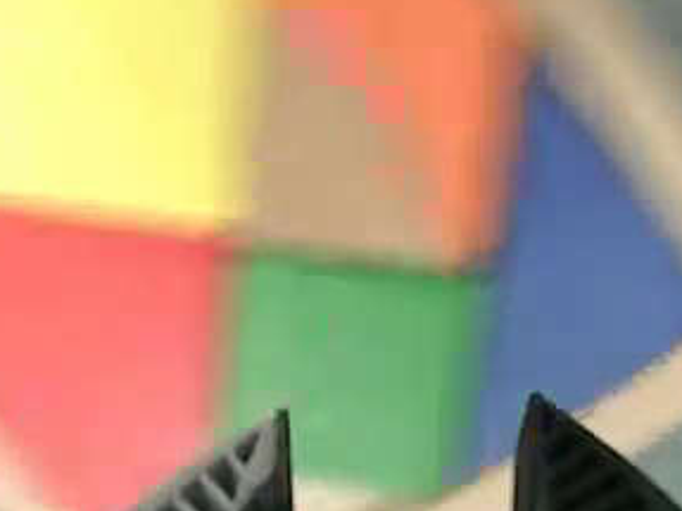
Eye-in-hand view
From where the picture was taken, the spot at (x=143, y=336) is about 16.0 cm away.
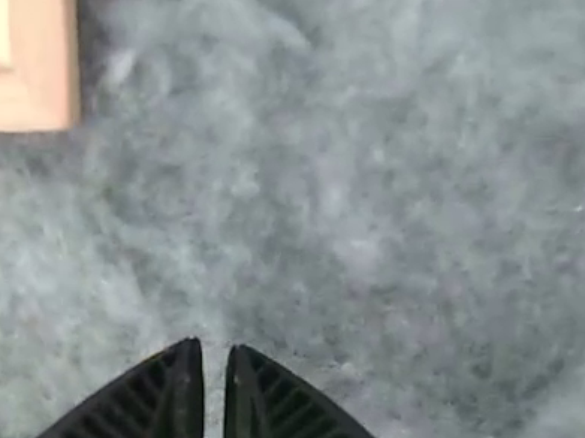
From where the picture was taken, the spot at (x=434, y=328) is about 14.2 cm away.
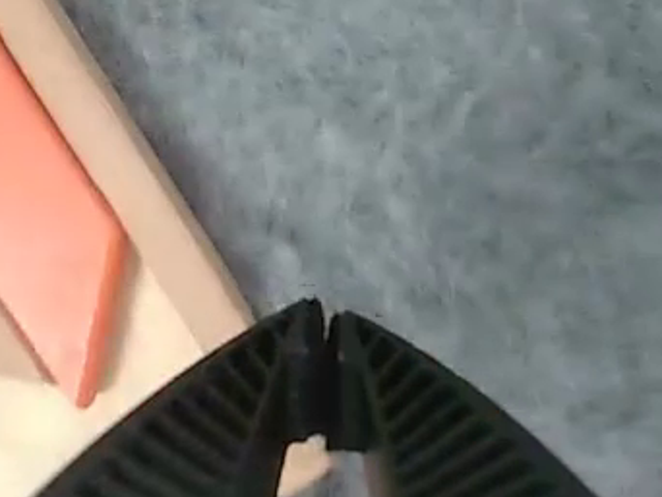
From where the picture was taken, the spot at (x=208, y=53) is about 16.9 cm away.
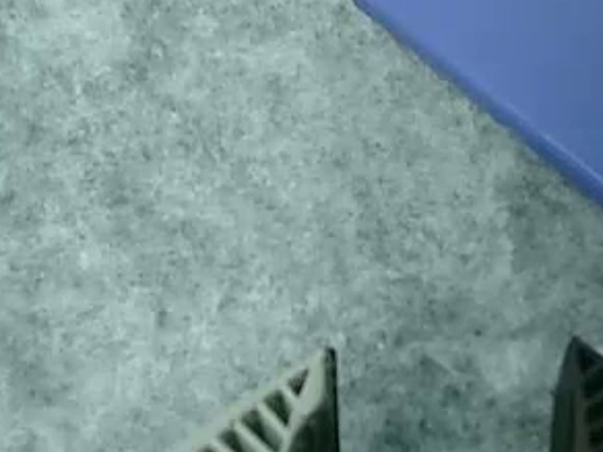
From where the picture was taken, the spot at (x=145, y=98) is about 16.3 cm away.
